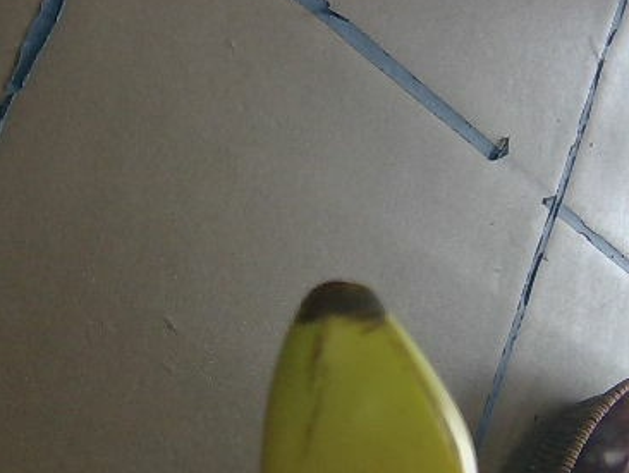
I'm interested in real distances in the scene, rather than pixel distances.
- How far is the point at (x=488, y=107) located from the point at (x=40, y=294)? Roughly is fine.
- approx. 0.29 metres
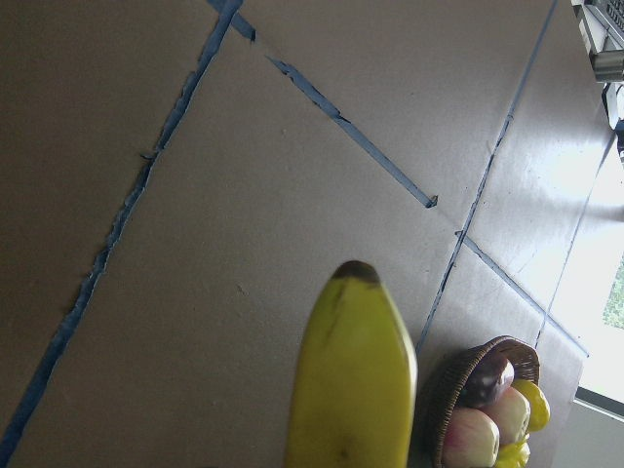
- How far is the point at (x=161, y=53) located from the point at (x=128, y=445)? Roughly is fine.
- approx. 0.26 metres
